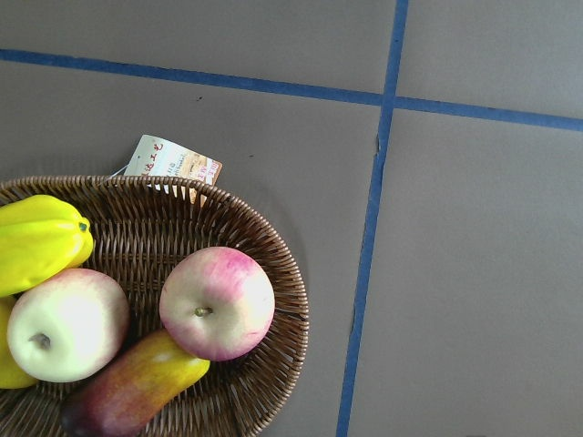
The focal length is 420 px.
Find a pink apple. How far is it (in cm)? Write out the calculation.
Location: (217, 300)
Endpoints: (184, 259), (251, 348)
Apparent size = √((251 - 184)² + (348 - 259)²) = 111 px
Physical size ≈ 7.8 cm
Distance = focal length × physical size / apparent size = 420 × 7.8 / 111 = 29.5 cm
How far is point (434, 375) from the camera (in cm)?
37.1
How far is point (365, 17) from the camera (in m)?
0.35
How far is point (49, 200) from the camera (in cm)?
31.2
